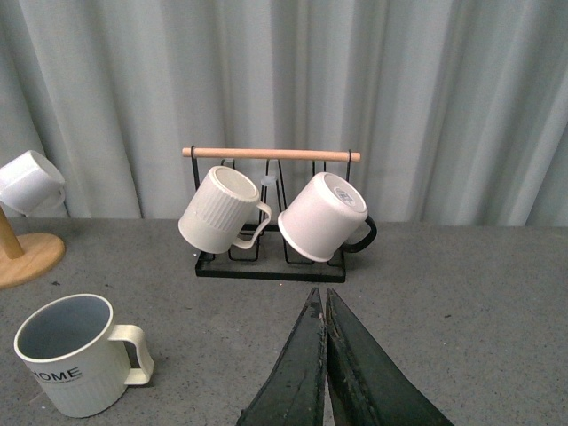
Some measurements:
- How much extra depth does the surface at [310, 75] have over the surface at [478, 390]?
- Around 21.2 cm, I think.
- Is the surface at [47, 138] farther from the camera than the surface at [493, 31]? Yes or no?
- Yes.
- how far between the surface at [547, 236] and the surface at [59, 117]
- It's about 86.0 cm.
